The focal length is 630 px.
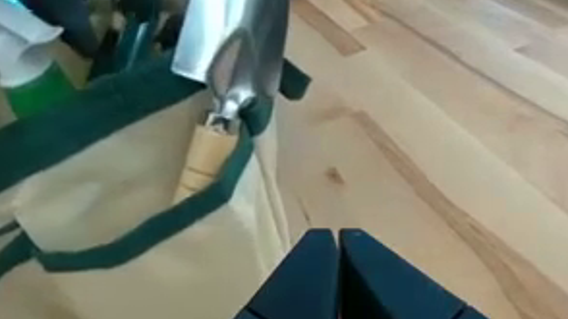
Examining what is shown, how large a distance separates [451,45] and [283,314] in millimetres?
480

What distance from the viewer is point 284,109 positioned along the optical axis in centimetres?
49.2

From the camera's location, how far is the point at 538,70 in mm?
453

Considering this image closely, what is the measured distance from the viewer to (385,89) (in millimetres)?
480

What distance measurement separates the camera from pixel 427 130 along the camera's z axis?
1.377 feet

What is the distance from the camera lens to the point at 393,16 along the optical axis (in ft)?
1.97

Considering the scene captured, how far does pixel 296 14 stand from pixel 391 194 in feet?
1.13

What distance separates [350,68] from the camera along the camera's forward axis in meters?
0.53

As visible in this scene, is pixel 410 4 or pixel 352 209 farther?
pixel 410 4

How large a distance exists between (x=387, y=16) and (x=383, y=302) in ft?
1.82

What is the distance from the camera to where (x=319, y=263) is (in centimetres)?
8.9

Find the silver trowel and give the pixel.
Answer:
(236, 4)

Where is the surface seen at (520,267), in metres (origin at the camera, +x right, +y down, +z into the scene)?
(0.114, 0.052, 0.301)

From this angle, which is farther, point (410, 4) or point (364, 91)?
point (410, 4)

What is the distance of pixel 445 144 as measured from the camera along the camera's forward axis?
402 mm

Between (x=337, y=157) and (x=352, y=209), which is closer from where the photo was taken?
(x=352, y=209)

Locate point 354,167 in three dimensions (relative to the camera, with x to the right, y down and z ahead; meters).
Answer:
(0.045, 0.005, 0.404)

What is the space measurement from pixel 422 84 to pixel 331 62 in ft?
0.32
